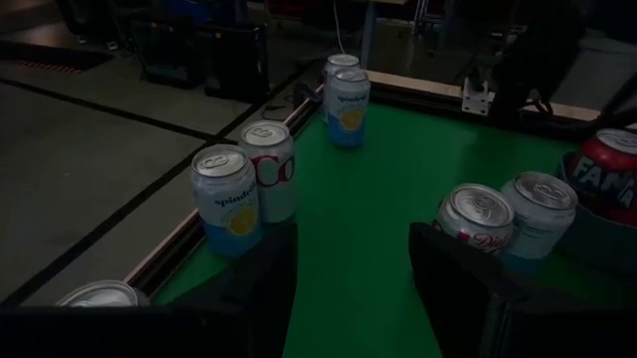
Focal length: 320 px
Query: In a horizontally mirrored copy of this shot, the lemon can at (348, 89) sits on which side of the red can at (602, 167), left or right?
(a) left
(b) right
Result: b
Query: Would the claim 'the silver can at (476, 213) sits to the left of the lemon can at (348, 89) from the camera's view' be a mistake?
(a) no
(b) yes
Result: b
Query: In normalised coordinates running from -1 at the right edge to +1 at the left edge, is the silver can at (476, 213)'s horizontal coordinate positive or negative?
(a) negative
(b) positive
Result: a
